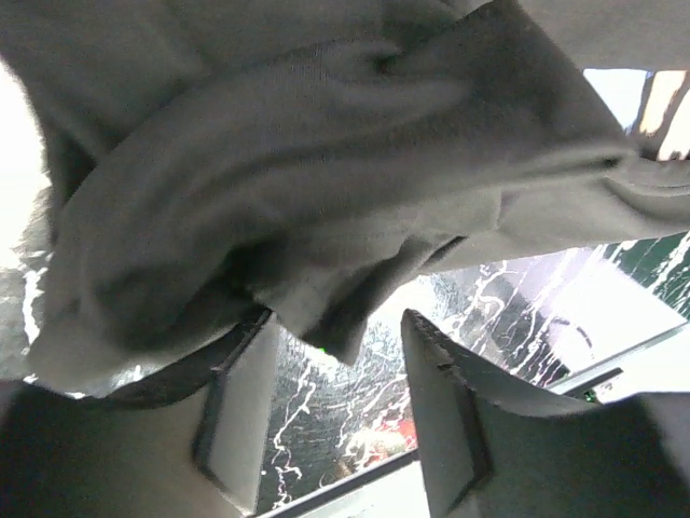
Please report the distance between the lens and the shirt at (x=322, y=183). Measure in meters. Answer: Somewhere near 0.111 meters.
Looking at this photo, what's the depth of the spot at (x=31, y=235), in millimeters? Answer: Looks like 124 millimeters.
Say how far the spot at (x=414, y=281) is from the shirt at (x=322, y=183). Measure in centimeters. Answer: ~13.1 centimeters
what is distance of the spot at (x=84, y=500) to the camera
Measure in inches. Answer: Its depth is about 1.6 inches.
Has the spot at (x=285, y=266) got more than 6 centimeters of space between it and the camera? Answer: yes
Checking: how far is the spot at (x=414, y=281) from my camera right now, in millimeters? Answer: Maybe 231 millimeters.
